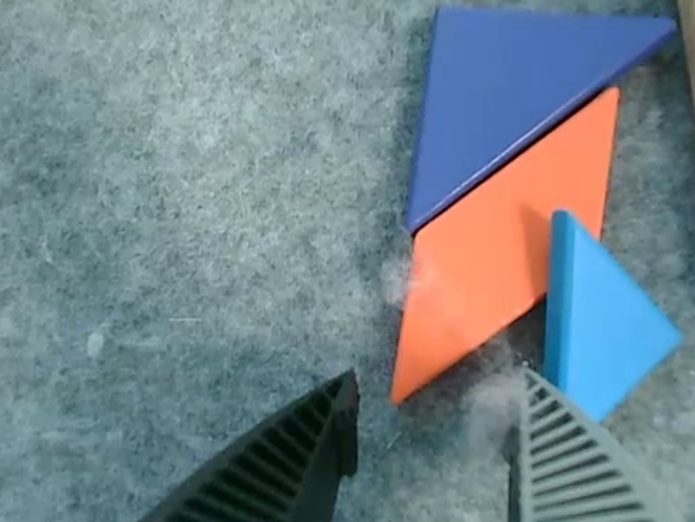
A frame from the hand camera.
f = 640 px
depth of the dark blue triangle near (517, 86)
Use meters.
Around 0.128 m
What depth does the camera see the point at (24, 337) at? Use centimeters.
Around 15.4 cm
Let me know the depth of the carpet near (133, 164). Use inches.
Around 6.1 in
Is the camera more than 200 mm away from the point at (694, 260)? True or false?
False
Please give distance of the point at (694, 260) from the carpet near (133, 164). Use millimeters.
Around 124 mm
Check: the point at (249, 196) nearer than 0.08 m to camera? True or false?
False
